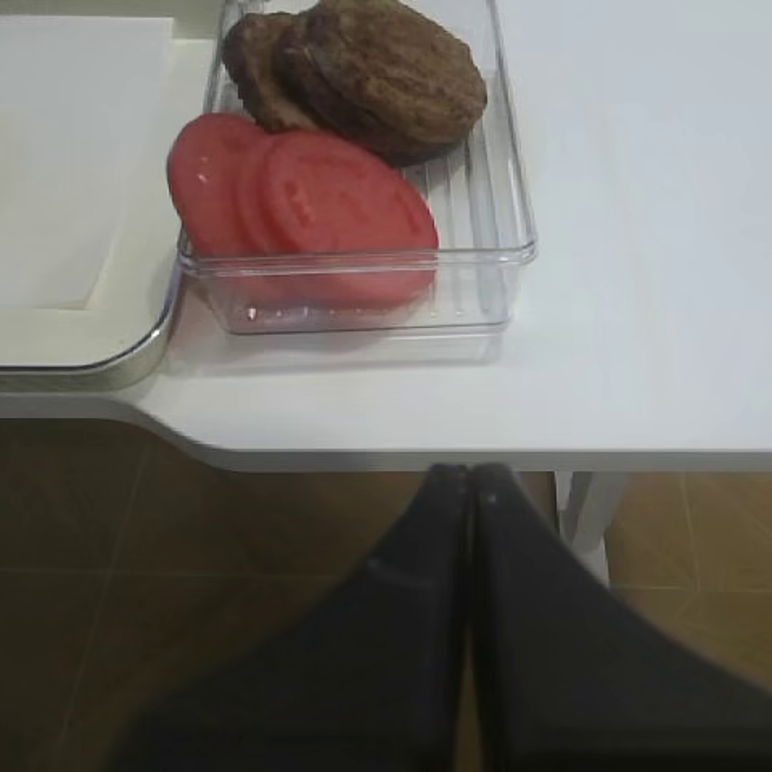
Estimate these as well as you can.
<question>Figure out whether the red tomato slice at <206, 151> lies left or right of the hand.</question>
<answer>Left.</answer>
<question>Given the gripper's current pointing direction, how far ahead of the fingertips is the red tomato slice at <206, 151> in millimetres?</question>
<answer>~222mm.</answer>
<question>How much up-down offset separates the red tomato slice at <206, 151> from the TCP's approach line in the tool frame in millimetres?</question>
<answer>Up 37mm.</answer>
